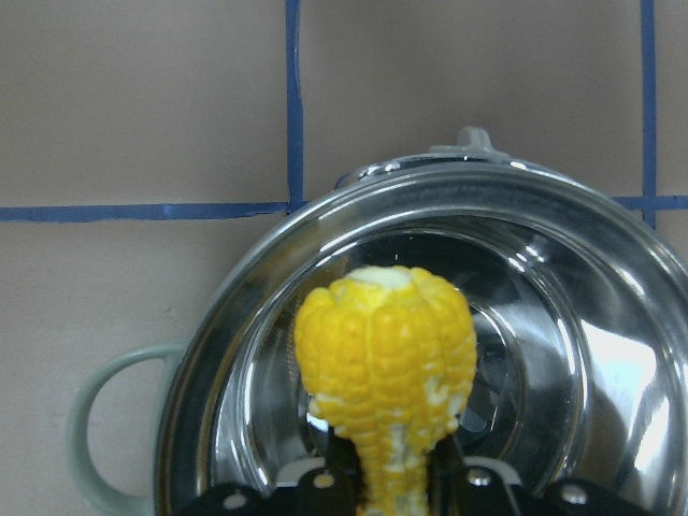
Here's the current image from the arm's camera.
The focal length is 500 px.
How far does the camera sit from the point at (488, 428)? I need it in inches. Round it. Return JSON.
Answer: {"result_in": 11}
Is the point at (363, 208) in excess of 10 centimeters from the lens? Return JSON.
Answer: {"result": true}
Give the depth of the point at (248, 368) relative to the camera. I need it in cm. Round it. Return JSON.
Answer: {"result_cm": 19}
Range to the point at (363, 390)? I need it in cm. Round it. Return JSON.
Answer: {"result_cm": 13}
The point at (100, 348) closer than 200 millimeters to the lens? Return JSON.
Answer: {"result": false}
